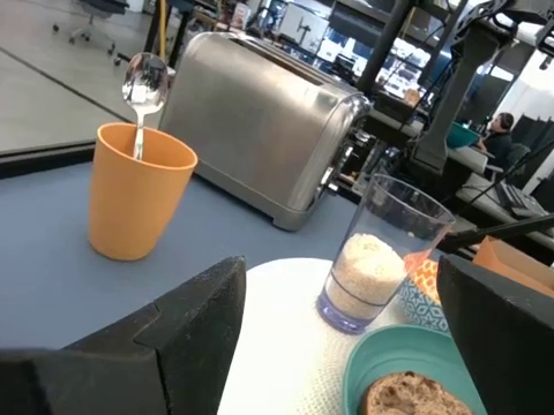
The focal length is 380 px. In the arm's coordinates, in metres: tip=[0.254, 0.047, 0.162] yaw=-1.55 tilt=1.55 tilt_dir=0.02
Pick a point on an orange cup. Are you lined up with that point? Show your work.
Orange cup: pixel (137, 186)
Spot straight below the gripper: below the picture
Gap right in the picture ≈ -0.120 m
Gap up in the picture ≈ 0.190 m
Picture right, in the arm's axes = (cos(yaw), sin(yaw)) = (cos(-1.55), sin(-1.55)) = (0.021, -1.000)
Picture up, in the arm's axes = (-sin(yaw), cos(yaw)) = (1.000, 0.021)
Move = gap right × picture right + gap up × picture up = -0.120 × (0.021, -1.000) + 0.190 × (1.000, 0.021) = (0.187, 0.124) m
Goal = tip + move = (0.254, 0.047) + (0.187, 0.124) = (0.441, 0.171) m
Length of the move = √(0.187² + 0.124²) = 0.224 m
Lined up (within 0.02 m)? 0.224 ≥ 0.02, so no
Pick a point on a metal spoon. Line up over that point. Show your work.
Metal spoon: pixel (146, 85)
Spot straight below the gripper: below the picture
Gap right in the picture ≈ -0.158 m
Gap up in the picture ≈ 0.251 m
Picture right, in the arm's axes = (cos(yaw), sin(yaw)) = (cos(-1.55), sin(-1.55)) = (0.021, -1.000)
Picture up, in the arm's axes = (-sin(yaw), cos(yaw)) = (1.000, 0.021)
Move = gap right × picture right + gap up × picture up = -0.158 × (0.021, -1.000) + 0.251 × (1.000, 0.021) = (0.248, 0.163) m
Goal = tip + move = (0.254, 0.047) + (0.248, 0.163) = (0.502, 0.210) m
Length of the move = √(0.248² + 0.163²) = 0.297 m
Already lined up (within 0.02 m)? 0.297 ≥ 0.02, so no
